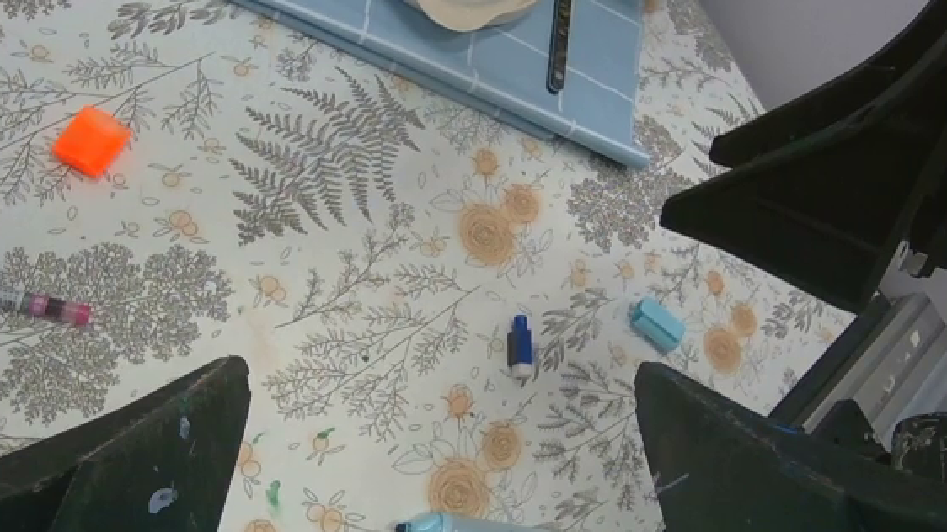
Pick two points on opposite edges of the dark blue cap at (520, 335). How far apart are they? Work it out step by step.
Real size ≈ 4.2 cm
Edge pixels: (520, 313), (520, 377)
Apparent size = 377 − 313 = 64 px
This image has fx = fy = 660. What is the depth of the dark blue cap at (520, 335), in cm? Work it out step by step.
Distance = focal length × real size / apparent size = 660 × 4.2 / 64 = 43.3 cm
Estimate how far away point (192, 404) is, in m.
0.118
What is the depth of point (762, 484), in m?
0.091
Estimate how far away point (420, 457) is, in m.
0.385
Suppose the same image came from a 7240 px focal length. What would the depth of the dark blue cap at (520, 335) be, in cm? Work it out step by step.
Distance = focal length × real size / apparent size = 7240 × 4.2 / 64 = 475.1 cm
